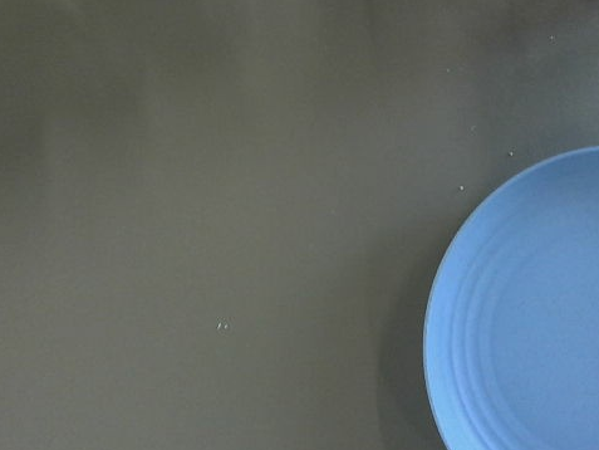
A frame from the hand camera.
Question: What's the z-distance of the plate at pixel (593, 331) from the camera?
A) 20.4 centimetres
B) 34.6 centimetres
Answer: B

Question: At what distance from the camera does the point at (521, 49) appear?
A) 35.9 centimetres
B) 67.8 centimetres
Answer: A

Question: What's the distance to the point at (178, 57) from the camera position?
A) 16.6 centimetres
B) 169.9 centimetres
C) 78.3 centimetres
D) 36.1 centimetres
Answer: D

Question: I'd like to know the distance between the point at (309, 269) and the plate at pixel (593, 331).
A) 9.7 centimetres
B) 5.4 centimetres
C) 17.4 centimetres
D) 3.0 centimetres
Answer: C

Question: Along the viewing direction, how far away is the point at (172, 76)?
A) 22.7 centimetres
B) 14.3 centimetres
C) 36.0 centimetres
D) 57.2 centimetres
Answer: C

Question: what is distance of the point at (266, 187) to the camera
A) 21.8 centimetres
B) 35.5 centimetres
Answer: B

